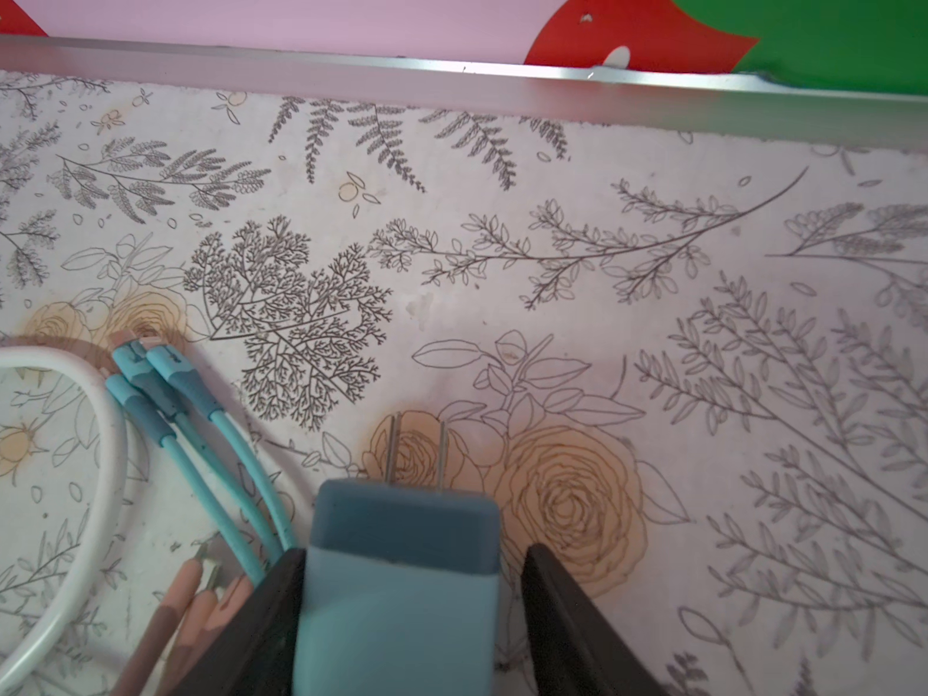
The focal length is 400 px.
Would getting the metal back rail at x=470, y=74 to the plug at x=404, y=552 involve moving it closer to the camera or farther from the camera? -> closer
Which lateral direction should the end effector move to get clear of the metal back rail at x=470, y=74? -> left
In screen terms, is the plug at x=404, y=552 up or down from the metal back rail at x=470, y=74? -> down
